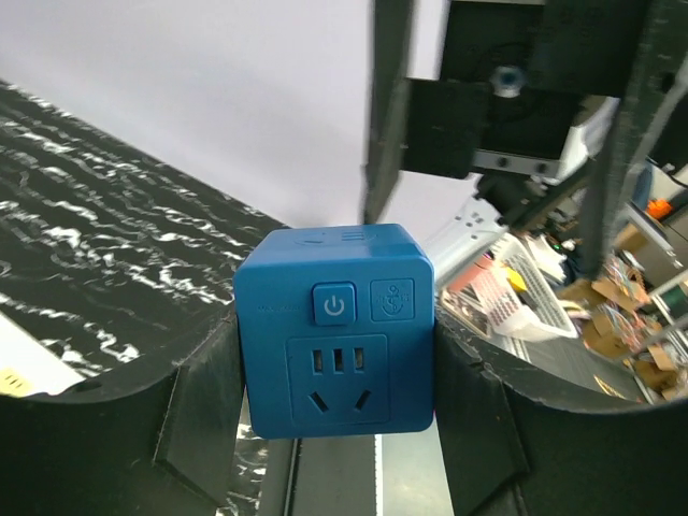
Query: How wide should I open the fingers to get around the blue plug at (335, 328) in cm? No need to be exact.
Result: 6
